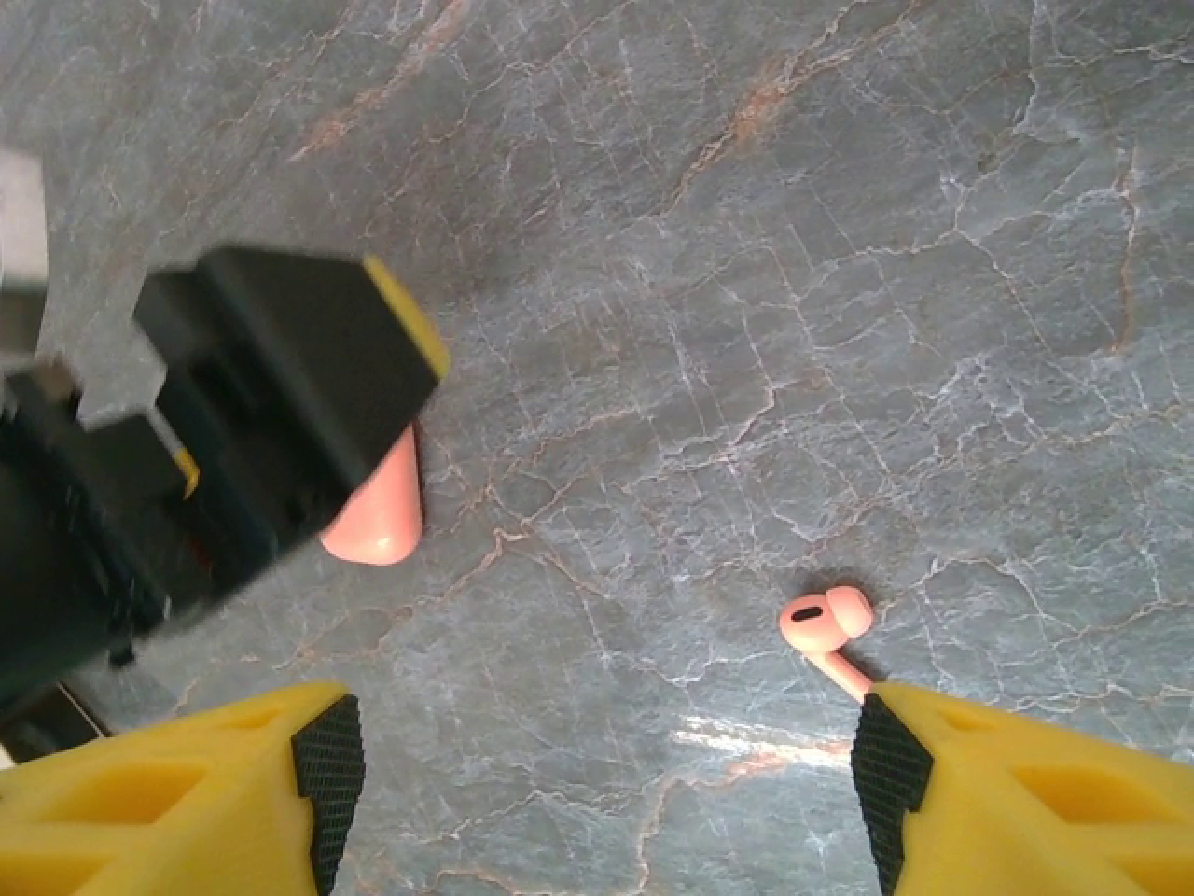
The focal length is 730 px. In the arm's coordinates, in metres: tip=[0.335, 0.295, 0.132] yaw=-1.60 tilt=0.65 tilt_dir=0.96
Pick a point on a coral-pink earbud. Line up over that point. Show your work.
Coral-pink earbud: pixel (825, 622)
Going straight down, the gripper lands at: (841, 535)
Gap right in the picture ≈ 0.000 m
Gap up in the picture ≈ -0.020 m
Picture right, in the arm's axes = (cos(yaw), sin(yaw)) = (cos(-1.60), sin(-1.60)) = (-0.029, -1.000)
Picture up, in the arm's axes = (-sin(yaw), cos(yaw)) = (1.000, -0.029)
Move = gap right * picture right + gap up * picture up = 0.000 * (-0.029, -1.000) + (-0.020) * (1.000, -0.029) = (-0.020, 0.001) m
New position = tip + move = (0.335, 0.295) + (-0.020, 0.001) = (0.315, 0.296) m
Distance to move = sqrt((-0.020)^2 + 0.001^2) = 0.02002 m
Already lined up (within 0.02 m)? 0.02002 >= 0.02, so no
